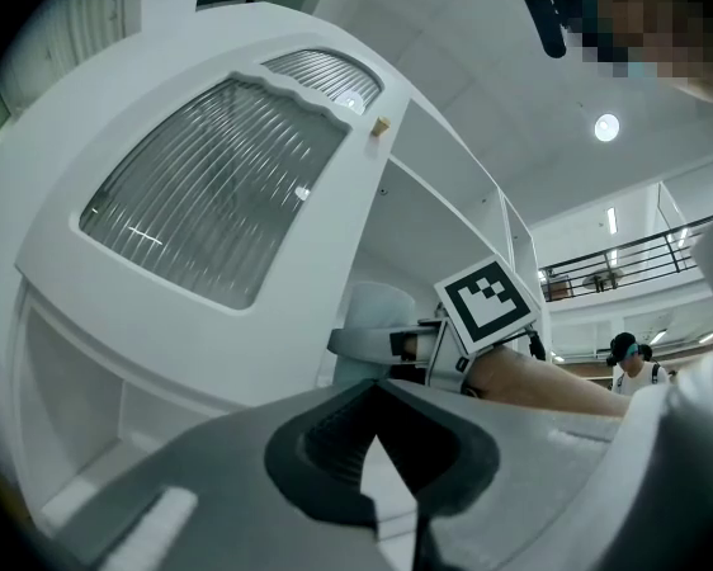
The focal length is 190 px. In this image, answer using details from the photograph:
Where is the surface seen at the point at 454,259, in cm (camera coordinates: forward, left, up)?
(41.4, -23.1, 6.2)

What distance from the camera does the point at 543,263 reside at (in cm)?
306.6

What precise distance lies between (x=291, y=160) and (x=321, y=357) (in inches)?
7.25

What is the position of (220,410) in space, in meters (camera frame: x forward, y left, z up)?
(0.107, 0.098, -0.088)

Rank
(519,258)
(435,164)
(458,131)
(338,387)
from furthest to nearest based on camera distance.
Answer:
(458,131) > (519,258) > (435,164) > (338,387)

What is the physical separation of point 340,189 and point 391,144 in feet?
0.445

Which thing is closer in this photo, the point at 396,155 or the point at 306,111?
the point at 306,111

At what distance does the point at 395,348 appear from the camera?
0.162 meters

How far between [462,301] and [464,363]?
4.9cm

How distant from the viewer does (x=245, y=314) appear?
119 millimetres

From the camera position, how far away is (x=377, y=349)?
16.7cm

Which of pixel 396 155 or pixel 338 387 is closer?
pixel 338 387

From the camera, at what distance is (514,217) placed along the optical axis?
528 mm

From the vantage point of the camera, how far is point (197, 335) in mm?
101

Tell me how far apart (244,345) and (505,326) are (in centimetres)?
18.5

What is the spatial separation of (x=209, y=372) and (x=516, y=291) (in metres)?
0.226

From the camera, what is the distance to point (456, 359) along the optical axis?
0.130 m

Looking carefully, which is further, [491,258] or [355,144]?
[355,144]

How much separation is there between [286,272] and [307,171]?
0.108 m

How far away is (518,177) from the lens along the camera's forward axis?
2.911 meters

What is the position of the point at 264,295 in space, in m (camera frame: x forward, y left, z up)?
(0.127, 0.064, -0.007)

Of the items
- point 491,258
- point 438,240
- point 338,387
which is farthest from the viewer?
point 438,240

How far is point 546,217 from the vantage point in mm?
2871
